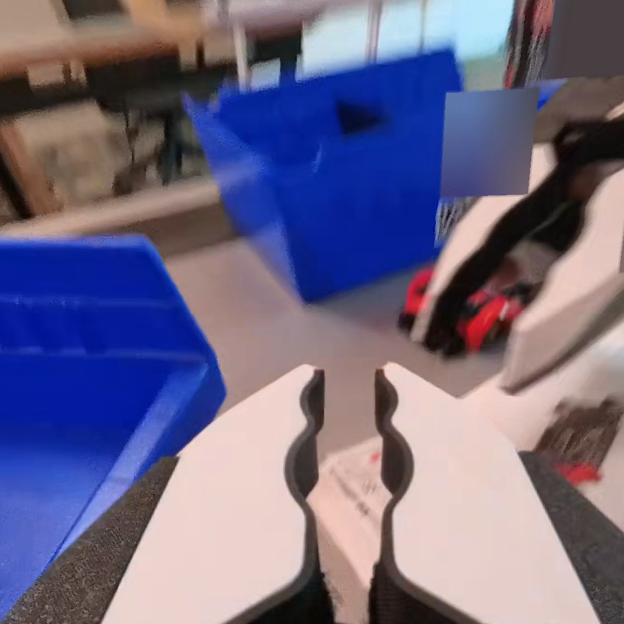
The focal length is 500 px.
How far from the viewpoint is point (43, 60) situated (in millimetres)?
1482

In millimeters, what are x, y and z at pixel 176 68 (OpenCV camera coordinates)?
(-384, -684, 1673)

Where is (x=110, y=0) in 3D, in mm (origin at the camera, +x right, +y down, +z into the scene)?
(-924, -1403, 2763)

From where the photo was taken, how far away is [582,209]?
0.702 feet

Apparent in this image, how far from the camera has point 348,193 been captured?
33.9 centimetres

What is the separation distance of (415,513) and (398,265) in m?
0.327

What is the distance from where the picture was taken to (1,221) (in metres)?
2.780

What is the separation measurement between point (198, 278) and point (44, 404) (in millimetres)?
188

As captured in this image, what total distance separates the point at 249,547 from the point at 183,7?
1.645 feet

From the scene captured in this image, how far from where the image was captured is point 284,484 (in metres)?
0.084

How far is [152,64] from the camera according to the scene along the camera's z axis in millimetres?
1648

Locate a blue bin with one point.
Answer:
[154, 427]

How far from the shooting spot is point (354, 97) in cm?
52.8

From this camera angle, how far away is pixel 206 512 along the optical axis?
0.080 metres
